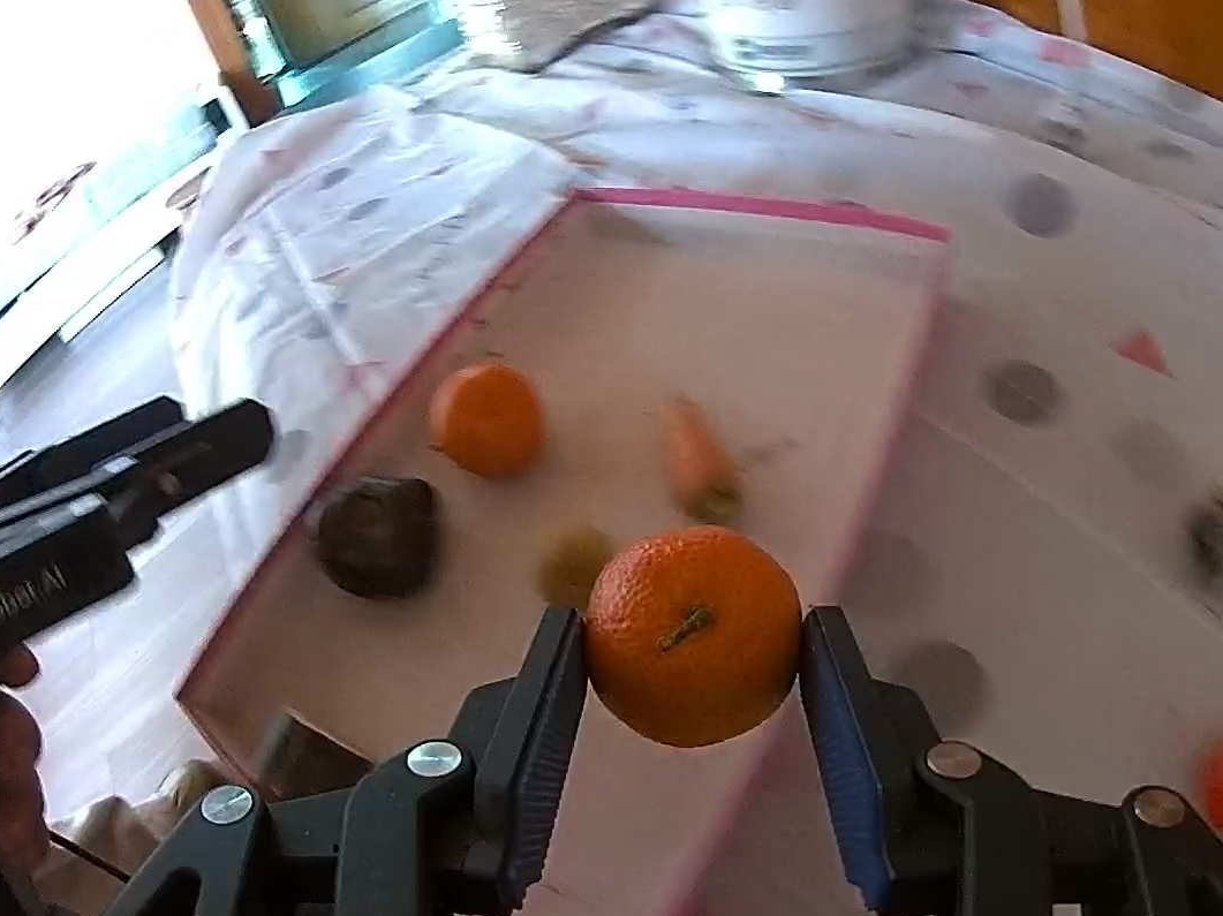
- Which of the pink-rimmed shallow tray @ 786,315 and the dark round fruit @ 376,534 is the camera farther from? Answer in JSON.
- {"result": "pink-rimmed shallow tray"}
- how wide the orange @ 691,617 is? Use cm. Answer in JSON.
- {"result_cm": 3.5}
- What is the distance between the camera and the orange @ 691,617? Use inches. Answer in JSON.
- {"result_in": 4.2}
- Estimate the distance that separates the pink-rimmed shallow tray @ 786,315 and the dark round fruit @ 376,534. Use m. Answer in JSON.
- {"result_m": 0.178}
